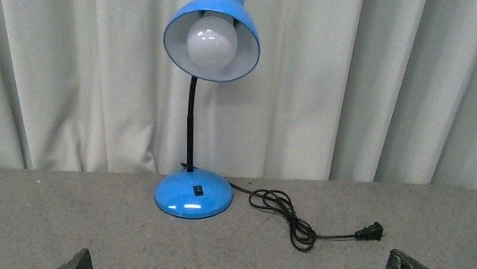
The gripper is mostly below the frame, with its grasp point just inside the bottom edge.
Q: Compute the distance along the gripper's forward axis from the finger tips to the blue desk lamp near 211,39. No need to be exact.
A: Around 36 cm
